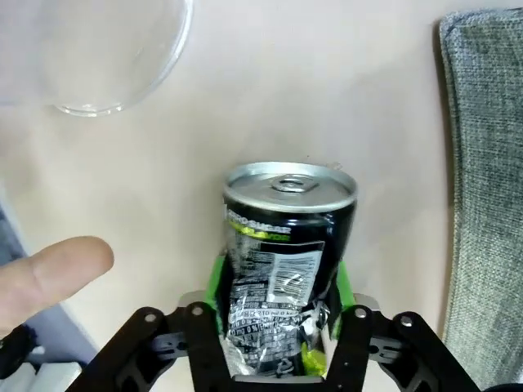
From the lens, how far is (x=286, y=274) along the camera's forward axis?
0.355 feet

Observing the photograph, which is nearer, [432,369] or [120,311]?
[432,369]

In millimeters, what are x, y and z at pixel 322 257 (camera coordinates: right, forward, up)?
(21, 108, -21)

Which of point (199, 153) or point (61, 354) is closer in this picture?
point (199, 153)

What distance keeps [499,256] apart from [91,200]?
21.1 cm

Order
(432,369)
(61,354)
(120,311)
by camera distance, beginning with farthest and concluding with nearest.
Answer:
(61,354)
(120,311)
(432,369)

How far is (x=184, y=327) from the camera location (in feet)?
0.31

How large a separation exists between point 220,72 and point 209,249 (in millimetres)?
85

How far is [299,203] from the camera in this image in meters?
0.10

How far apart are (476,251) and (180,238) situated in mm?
158

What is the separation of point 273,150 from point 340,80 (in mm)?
44

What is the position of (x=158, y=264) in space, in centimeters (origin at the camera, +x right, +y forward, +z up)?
(-5.7, 14.9, -3.4)

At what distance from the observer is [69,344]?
1274mm

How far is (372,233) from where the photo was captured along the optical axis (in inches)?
5.90

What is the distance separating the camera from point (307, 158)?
0.13m

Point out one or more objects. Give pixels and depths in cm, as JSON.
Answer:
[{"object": "cup", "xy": [98, 50], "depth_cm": 10.8}, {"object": "can", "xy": [286, 271], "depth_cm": 10.7}]

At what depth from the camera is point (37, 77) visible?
10.8 centimetres

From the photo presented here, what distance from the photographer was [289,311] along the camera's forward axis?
115 mm
